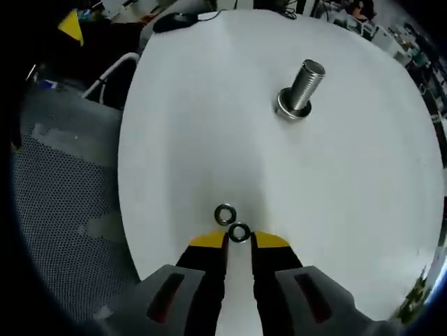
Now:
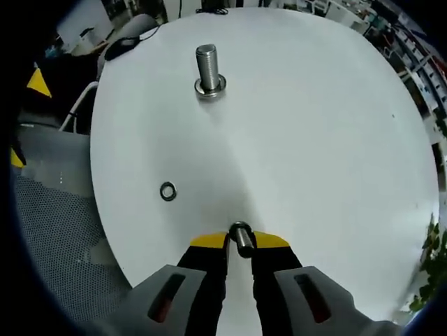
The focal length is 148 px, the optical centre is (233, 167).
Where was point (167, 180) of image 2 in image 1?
[225, 202]
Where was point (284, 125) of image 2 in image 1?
[349, 171]
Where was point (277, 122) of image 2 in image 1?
[344, 166]
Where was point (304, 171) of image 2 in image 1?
[351, 219]
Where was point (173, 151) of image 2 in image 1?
[239, 170]
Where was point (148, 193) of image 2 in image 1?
[197, 210]
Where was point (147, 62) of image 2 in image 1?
[210, 46]
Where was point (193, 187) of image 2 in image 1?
[254, 217]
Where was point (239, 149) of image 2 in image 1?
[308, 187]
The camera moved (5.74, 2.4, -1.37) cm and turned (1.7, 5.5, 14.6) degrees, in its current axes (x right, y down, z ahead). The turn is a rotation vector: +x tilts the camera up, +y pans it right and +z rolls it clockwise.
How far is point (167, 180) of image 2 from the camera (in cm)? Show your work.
Same point in image 1: (225, 202)
Lens distortion: too large to triangulate
Depth by eye ≈ 14.1 cm
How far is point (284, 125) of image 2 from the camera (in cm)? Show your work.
Same point in image 1: (349, 171)
Lens distortion: too large to triangulate
Depth by eye ≈ 15.5 cm
